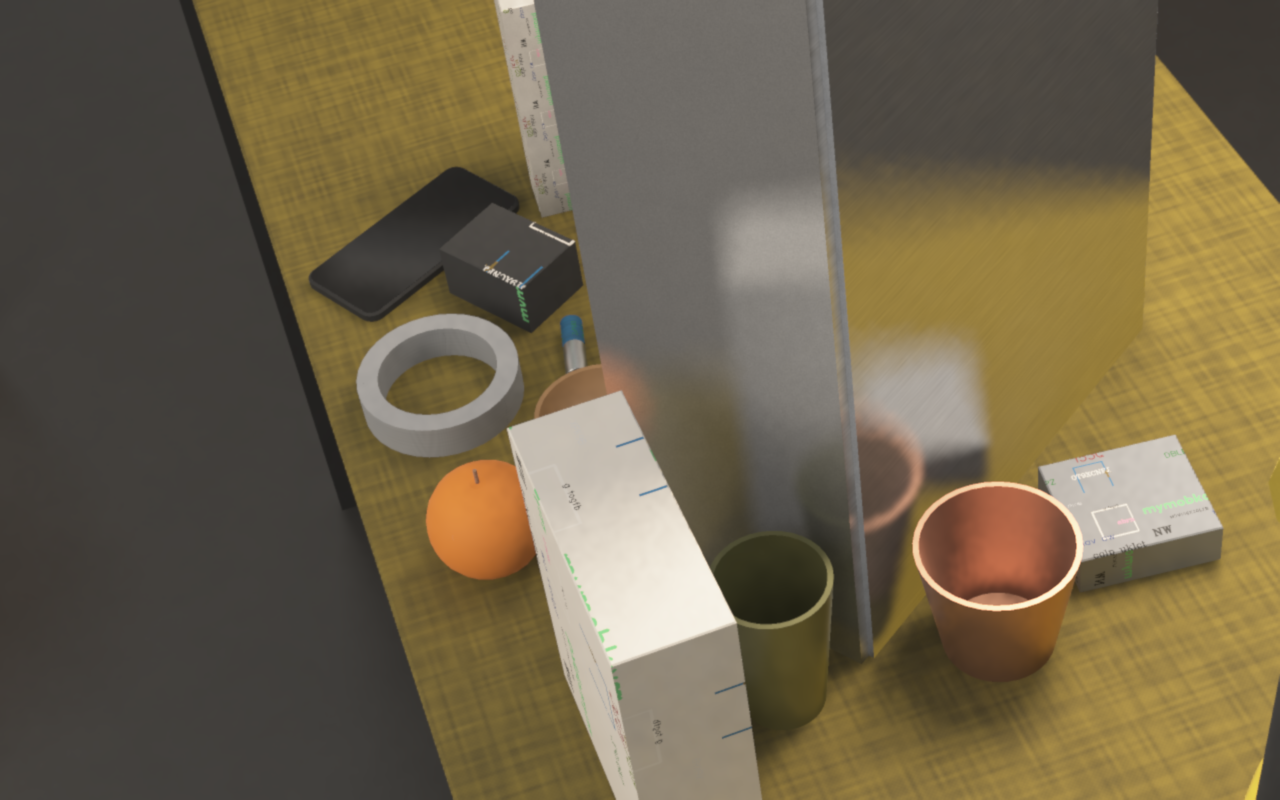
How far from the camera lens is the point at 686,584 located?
3.551 feet

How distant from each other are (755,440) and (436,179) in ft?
1.585

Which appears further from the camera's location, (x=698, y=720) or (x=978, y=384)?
(x=978, y=384)

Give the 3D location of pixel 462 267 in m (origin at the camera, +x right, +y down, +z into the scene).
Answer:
(-0.115, -0.086, 1.513)

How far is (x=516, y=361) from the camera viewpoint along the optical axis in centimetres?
145.9

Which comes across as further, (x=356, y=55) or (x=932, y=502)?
(x=356, y=55)

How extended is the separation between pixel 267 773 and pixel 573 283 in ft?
2.675

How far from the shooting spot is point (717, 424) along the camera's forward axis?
1.227m

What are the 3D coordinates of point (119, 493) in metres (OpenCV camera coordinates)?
(-0.542, 0.097, 2.429)

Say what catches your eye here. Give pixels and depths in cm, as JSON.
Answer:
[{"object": "cup", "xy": [785, 650], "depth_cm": 120.7}, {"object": "box", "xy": [511, 267], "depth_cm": 149.5}]

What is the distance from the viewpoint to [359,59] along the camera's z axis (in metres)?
1.738

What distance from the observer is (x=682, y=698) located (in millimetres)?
1088

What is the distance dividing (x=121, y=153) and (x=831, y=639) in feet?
5.750

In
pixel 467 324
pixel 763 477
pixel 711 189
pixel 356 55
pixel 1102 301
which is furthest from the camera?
pixel 356 55

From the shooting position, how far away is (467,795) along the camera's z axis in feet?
4.147

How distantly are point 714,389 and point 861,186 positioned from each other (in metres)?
0.178

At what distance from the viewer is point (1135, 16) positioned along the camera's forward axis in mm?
1252

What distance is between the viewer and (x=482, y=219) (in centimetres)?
153.1
